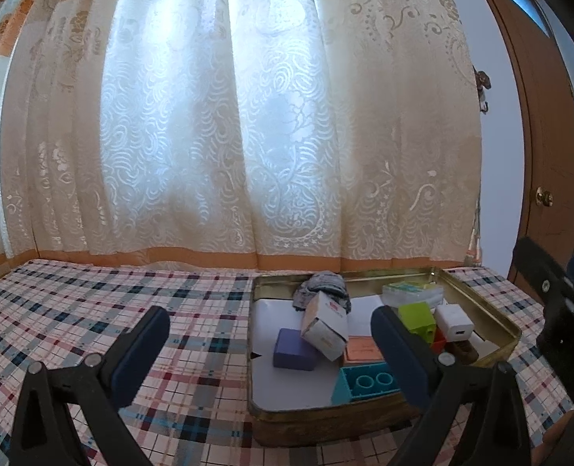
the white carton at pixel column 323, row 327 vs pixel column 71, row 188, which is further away Pixel column 71, row 188
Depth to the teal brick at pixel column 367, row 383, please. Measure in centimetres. 14 centimetres
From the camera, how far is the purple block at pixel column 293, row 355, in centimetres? 19 centimetres
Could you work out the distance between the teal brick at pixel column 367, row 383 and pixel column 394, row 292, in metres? 0.17 metres
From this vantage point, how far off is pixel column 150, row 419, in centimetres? 13 centimetres
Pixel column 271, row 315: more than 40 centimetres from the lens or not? No
